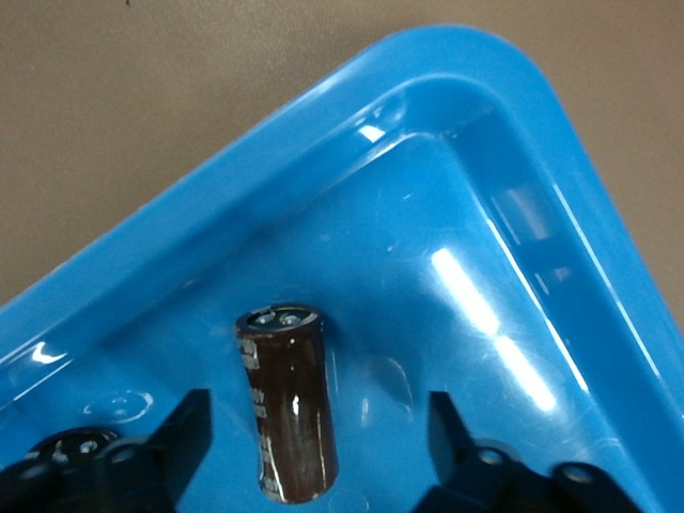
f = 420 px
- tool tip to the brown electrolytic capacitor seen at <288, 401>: 4cm
